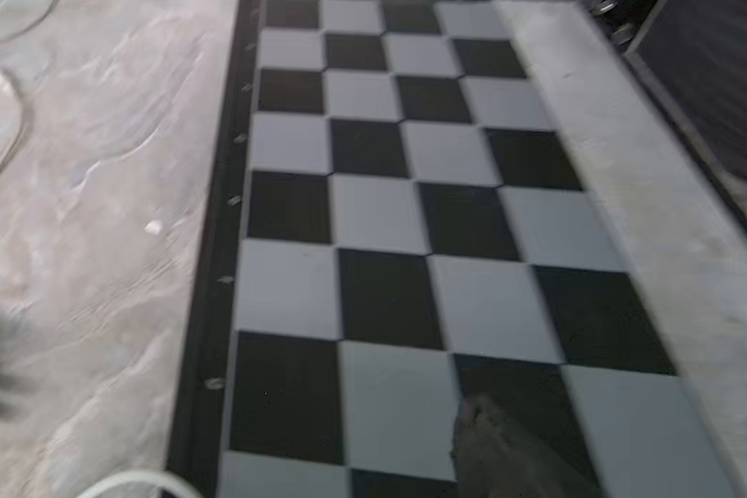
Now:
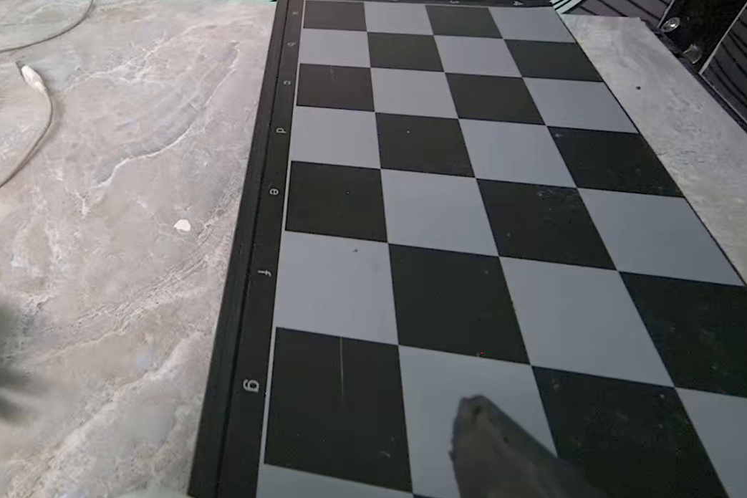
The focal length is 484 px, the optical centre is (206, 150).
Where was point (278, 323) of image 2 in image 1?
[238, 326]
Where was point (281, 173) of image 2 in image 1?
[239, 182]
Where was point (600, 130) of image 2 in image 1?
[525, 129]
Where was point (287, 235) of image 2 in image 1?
[246, 242]
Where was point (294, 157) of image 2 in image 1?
[251, 166]
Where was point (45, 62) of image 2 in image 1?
[12, 61]
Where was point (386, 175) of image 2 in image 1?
[335, 180]
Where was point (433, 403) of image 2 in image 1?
[369, 392]
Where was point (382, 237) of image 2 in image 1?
[329, 240]
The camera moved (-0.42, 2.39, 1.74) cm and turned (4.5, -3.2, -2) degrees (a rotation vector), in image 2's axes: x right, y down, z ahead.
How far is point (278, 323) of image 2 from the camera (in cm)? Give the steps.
In image 1: (238, 326)
Lens distortion: small, but non-square pixels can throw off triangulation
Depth by eye: about 16.4 cm
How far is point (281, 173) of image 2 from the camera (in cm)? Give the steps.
In image 1: (239, 182)
Lens distortion: small
Without the rotation = (239, 182) rotated by (-4.5, 3.2, 2) degrees = (265, 222)
Shift in y = 222 - 173 = 49 px
Pixels from centre = 222 - 150 = 72 px
Depth = (focal length * move down - pixels from centre * move ahead) / shift = (484 * 2.39 - 72 * 1.74) / 49 = (1156.76 - 125.28) / 49 = 1031.48 / 49 = 21.1 cm
